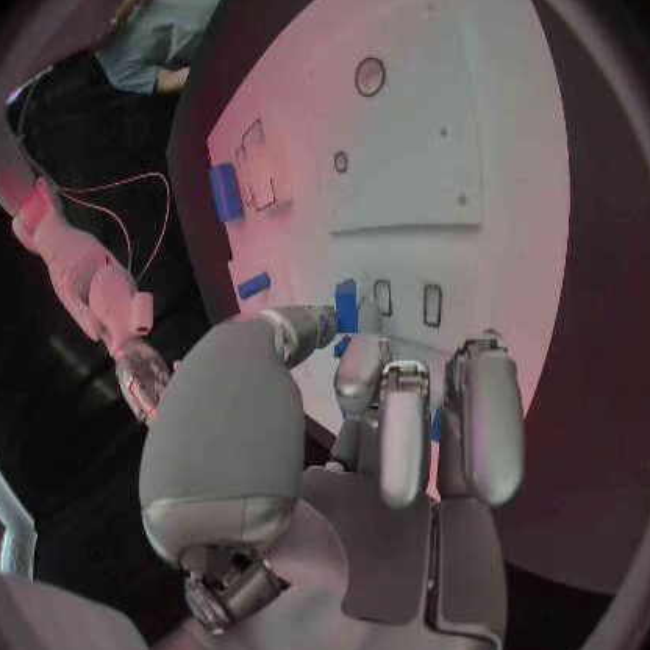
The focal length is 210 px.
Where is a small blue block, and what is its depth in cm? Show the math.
Position in the image: (222, 178)
Endpoints: (219, 164), (232, 219)
Size in the image = √((232 − 219)² + (219 − 164)²) = 57 px
Real size ≈ 5.9 cm
Distance = focal length × real size ÷ size in the image = 210 × 5.9 ÷ 57 = 21.7 cm
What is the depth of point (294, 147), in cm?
15.4
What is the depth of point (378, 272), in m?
0.148
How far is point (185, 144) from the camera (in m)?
0.293
